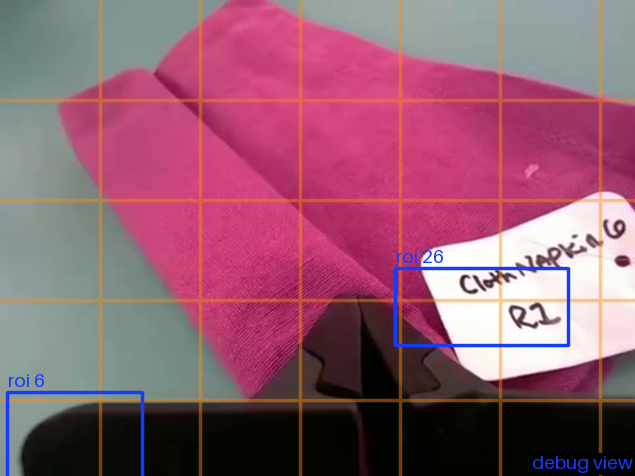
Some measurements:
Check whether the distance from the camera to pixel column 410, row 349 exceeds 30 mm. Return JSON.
{"answer": true}
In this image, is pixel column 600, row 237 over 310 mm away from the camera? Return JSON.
{"answer": false}
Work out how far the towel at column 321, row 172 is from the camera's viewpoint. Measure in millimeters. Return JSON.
{"answer_mm": 173}
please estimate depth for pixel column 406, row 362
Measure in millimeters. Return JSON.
{"answer_mm": 69}
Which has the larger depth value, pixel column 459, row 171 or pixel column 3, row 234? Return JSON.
{"answer": "pixel column 3, row 234"}
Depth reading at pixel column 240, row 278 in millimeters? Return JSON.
{"answer_mm": 135}
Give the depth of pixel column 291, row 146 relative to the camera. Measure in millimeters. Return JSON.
{"answer_mm": 185}
